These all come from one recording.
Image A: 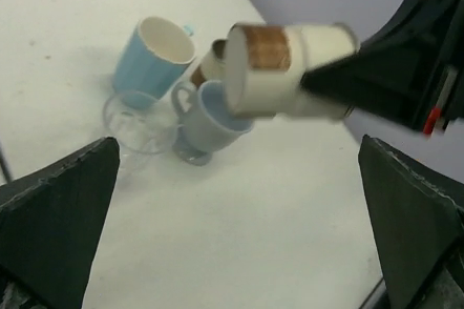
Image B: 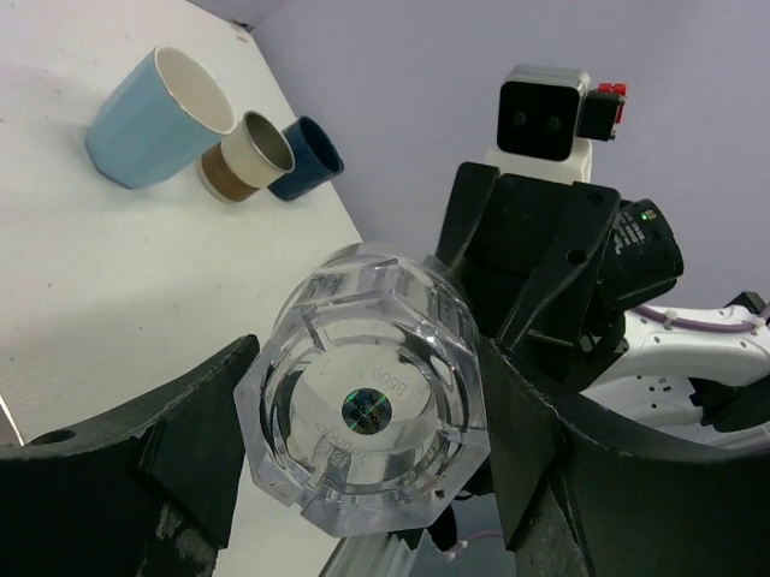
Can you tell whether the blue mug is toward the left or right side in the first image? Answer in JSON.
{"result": "left"}
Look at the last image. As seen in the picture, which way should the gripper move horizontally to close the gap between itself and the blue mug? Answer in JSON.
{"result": "left"}
